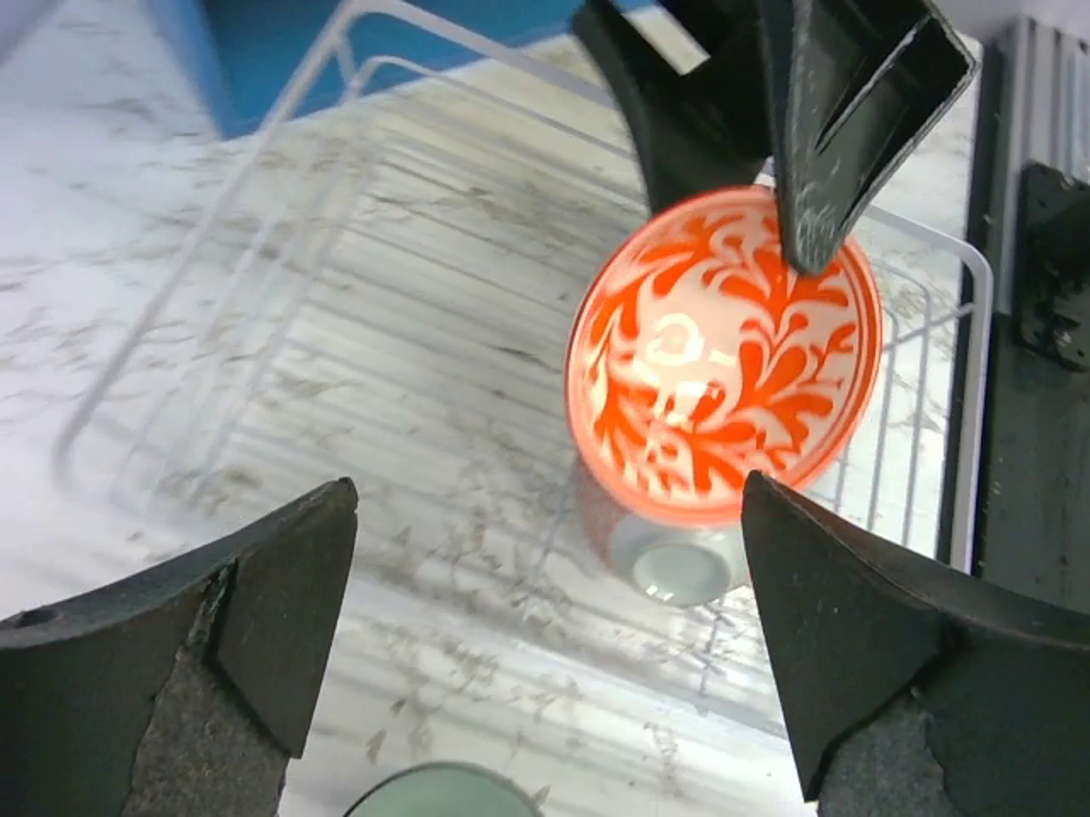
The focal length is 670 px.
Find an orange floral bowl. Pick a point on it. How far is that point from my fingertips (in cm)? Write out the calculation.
Where the fingertips would meet: pixel (547, 494), depth ~ 14.9 cm
Orange floral bowl: pixel (721, 365), depth ~ 25.9 cm
Ahead = object depth - fingertip depth = 25.9 - 14.9 = 11.0 cm
Right of the fingertips ~ 6.6 cm
Down from the fingertips ~ -3.6 cm
Straight-line distance = sqrt(ahead**2 + right**2 + down**2) = sqrt(11.0**2 + 6.6**2 + (-3.6)**2) = 13.3 cm
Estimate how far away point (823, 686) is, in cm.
10.4
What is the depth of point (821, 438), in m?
0.239
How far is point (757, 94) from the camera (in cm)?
26.1
